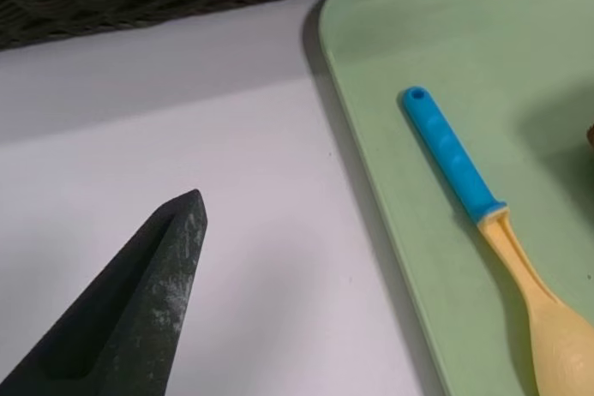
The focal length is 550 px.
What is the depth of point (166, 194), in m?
0.25
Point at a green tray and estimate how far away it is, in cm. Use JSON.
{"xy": [527, 29], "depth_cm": 30.6}
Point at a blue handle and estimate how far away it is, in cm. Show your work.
Pixel: (482, 205)
Edge pixels: (406, 91), (489, 214)
Apparent size = sqrt((489 - 406)**2 + (214 - 91)**2) = 148 px
Physical size ~ 7.4 cm
Depth = focal length * physical size / apparent size = 550 * 7.4 / 148 = 27.5 cm
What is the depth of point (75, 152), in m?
0.25
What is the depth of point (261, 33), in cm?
28.6
